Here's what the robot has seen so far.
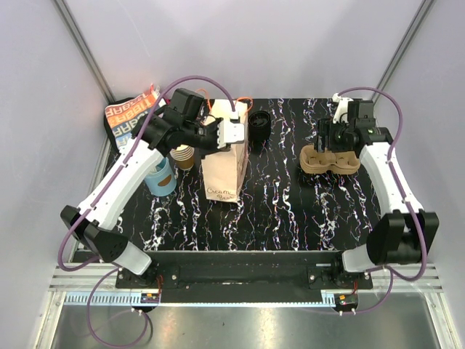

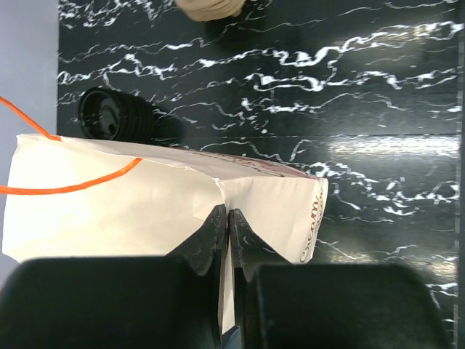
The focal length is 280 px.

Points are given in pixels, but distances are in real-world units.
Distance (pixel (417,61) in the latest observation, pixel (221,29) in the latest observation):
297 millimetres.
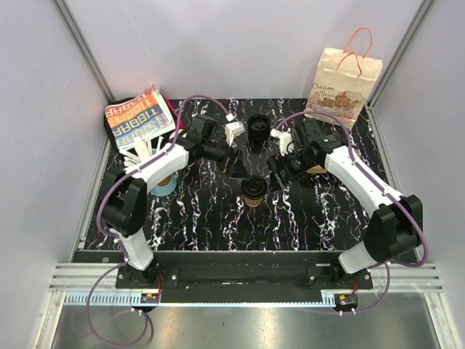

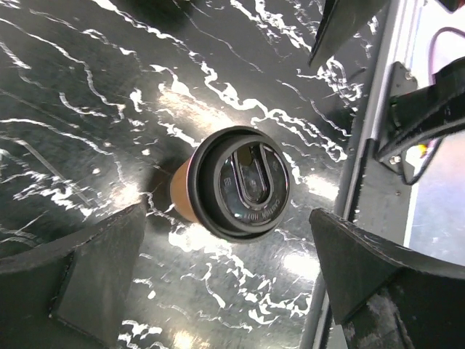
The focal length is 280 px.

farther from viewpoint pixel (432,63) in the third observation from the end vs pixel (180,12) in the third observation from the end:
Pixel (180,12) in the third observation from the end.
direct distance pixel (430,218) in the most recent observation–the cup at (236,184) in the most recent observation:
467 millimetres.
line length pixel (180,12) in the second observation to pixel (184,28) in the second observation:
31 millimetres.
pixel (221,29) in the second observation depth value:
469 millimetres.
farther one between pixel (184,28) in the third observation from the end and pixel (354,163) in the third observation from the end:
Pixel (184,28) in the third observation from the end.
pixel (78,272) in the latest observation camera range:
82 millimetres.
